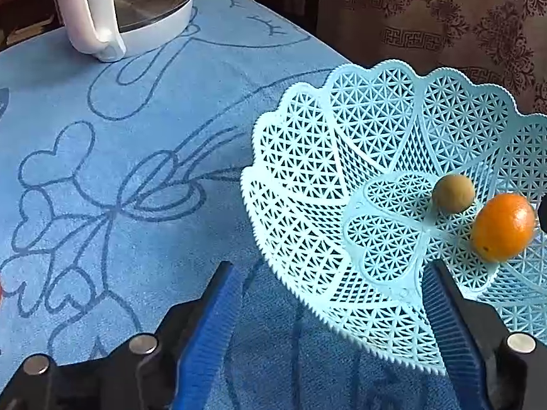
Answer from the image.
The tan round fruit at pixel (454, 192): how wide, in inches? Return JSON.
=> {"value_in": 1.1}
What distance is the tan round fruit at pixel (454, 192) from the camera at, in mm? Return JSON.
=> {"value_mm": 226}
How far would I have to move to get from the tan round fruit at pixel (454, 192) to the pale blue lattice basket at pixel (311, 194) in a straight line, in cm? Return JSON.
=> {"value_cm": 8.6}
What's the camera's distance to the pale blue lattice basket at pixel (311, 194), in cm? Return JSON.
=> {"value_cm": 22.9}
